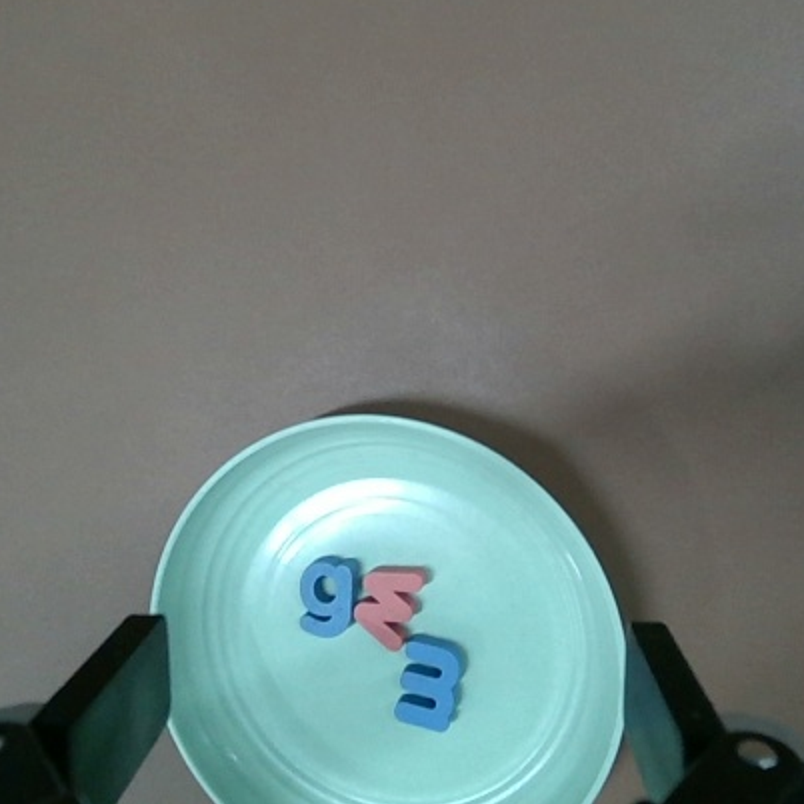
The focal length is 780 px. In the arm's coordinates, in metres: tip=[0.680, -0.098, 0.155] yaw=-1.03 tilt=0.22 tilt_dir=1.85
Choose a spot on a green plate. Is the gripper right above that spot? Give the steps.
Green plate: pixel (289, 733)
Going straight down, the gripper lands at: (501, 507)
Gap right in the image ≈ -0.097 m
Gap up in the image ≈ -0.106 m
Image right, in the arm's axes = (cos(yaw), sin(yaw)) = (cos(-1.03), sin(-1.03)) = (0.515, -0.857)
Image up, in the arm's axes = (-sin(yaw), cos(yaw)) = (0.857, 0.515)
Move = gap right · image right + gap up · image up = -0.097 · (0.515, -0.857) + (-0.106) · (0.857, 0.515) = (-0.141, 0.029) m
Target = tip + move = (0.680, -0.098) + (-0.141, 0.029) = (0.539, -0.069) m
Distance to move = √((-0.141)² + 0.029²) = 0.144 m
Lined up (within 0.02 m)? 0.144 ≥ 0.02, so no
